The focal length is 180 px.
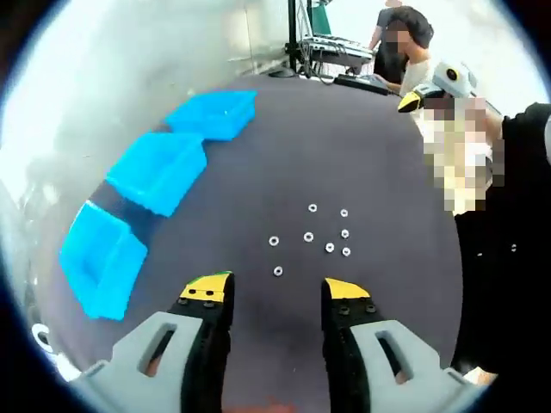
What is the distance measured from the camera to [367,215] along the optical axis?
0.199m

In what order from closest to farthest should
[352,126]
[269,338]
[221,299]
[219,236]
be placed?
[221,299]
[269,338]
[219,236]
[352,126]

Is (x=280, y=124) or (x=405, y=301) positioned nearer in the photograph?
(x=405, y=301)

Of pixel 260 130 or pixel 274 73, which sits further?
pixel 274 73

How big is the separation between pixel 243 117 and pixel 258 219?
0.221 m

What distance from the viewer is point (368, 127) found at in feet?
1.057

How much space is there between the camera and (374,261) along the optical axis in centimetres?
16.4

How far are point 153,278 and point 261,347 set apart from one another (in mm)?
139

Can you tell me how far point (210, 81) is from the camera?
574 mm

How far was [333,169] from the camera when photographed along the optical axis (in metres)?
0.248

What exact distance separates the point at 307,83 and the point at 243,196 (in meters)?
0.476

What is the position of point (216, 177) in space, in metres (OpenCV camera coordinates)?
(-0.092, -0.030, 0.248)

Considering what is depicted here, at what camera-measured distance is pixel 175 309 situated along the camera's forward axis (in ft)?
0.201

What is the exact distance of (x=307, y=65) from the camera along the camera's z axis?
448 millimetres

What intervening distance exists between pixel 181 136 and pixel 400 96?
2.210ft

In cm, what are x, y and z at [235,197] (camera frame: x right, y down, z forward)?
(-5.7, -0.1, 22.4)

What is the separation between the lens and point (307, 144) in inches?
11.26
